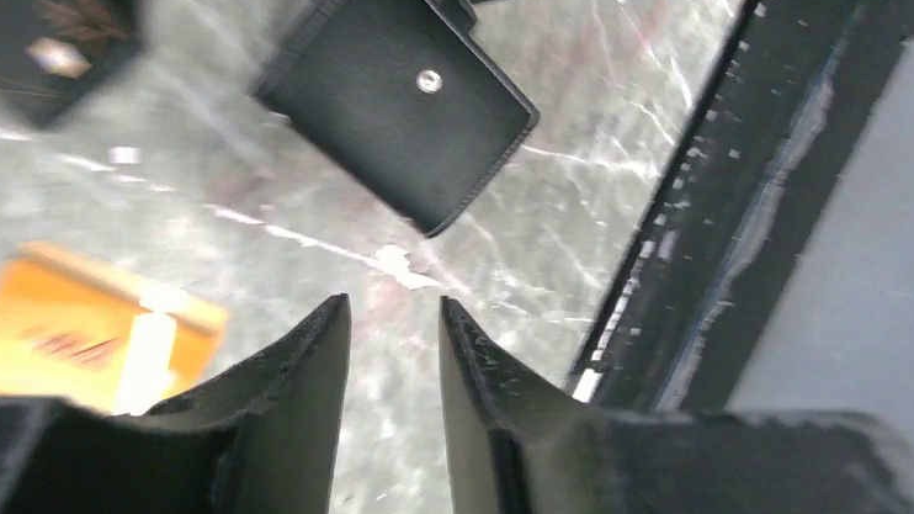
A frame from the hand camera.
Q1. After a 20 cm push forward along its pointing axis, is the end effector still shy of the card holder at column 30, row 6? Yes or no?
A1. No

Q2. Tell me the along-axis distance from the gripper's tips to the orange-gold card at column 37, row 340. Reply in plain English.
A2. Ignoring sideways offset, the orange-gold card at column 37, row 340 is ahead of the fingertips along the gripper's pointing direction by 2.5 cm.

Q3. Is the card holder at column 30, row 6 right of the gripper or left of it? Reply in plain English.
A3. Compared with the jaws, the card holder at column 30, row 6 is off to the left.

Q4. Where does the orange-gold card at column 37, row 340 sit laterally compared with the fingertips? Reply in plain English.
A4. The TCP must translate sideways to align with the orange-gold card at column 37, row 340, by 15.0 cm left.

